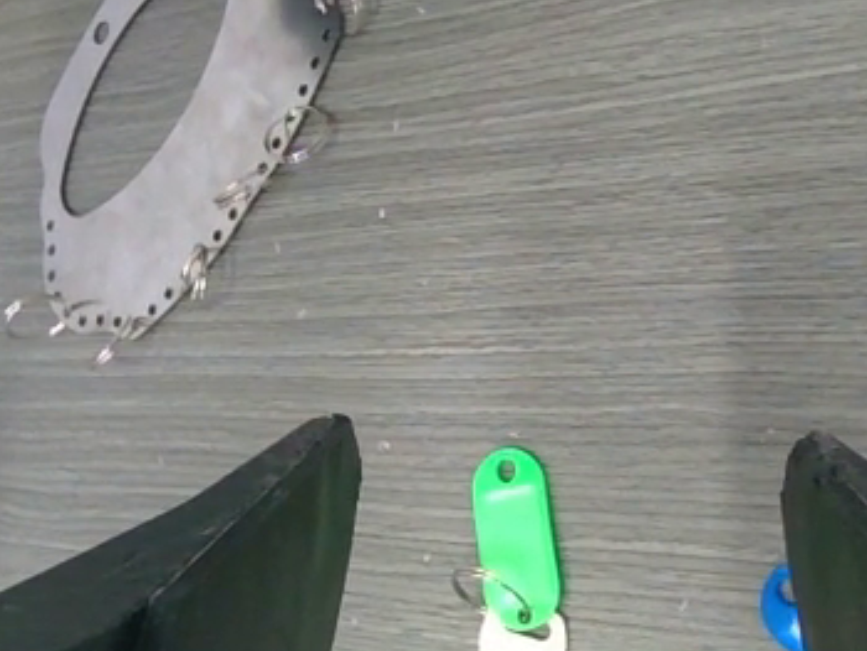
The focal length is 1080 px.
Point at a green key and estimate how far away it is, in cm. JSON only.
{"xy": [516, 523], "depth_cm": 29.1}
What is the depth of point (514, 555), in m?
0.289
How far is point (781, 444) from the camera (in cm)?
26.3
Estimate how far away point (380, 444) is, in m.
0.320
